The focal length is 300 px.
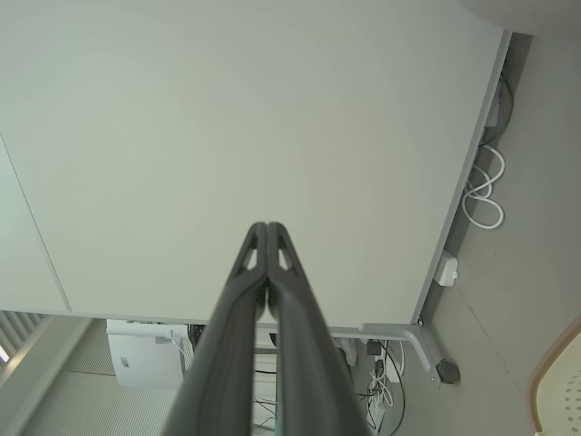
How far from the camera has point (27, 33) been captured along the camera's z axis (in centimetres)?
55.7

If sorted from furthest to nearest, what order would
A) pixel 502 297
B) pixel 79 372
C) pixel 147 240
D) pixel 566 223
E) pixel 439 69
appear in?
pixel 79 372 → pixel 147 240 → pixel 502 297 → pixel 439 69 → pixel 566 223

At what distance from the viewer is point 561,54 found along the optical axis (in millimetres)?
560

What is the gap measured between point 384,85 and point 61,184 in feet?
2.729

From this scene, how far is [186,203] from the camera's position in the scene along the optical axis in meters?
0.773

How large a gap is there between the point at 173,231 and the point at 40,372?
2.348 meters

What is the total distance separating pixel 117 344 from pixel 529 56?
160.1 cm

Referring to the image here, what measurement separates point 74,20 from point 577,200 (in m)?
1.015

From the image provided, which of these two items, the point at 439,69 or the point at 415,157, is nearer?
the point at 439,69

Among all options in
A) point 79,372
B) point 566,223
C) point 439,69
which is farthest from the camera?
point 79,372

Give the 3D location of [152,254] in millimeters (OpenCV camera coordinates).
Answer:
(-412, 109, 855)

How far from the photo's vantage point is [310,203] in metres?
0.783

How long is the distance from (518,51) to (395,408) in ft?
4.420

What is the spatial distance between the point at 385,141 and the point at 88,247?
0.874 meters

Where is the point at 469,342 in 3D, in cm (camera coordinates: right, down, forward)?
(48.5, 33.9, 82.7)

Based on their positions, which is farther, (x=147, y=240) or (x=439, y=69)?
(x=147, y=240)

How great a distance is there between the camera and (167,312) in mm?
974

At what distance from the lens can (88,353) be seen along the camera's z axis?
229.4 cm

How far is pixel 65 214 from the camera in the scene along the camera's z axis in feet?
2.538

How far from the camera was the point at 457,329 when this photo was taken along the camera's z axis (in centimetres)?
88.2

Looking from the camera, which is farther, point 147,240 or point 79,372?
point 79,372

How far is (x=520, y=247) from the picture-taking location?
665mm

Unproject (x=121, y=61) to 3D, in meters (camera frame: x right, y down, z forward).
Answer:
(-0.360, -0.334, 0.597)
